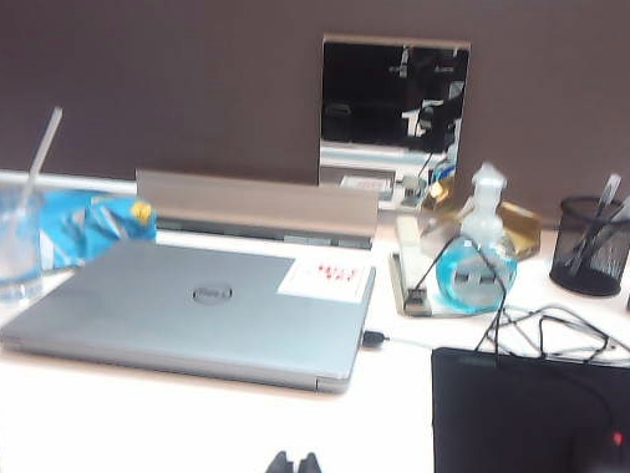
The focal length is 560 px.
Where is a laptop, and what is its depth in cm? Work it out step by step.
Location: (220, 314)
Edge pixels: (54, 290), (362, 329)
Apparent size = √((362 − 54)² + (329 − 290)²) = 310 px
Actual size ≈ 31.7 cm
Depth = focal length × actual size ÷ apparent size = 560 × 31.7 ÷ 310 = 57.3 cm
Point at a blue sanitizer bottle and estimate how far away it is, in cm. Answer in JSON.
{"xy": [470, 285], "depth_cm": 61.2}
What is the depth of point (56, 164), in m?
0.93
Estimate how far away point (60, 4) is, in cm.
81.0
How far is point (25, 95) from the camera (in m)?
0.88
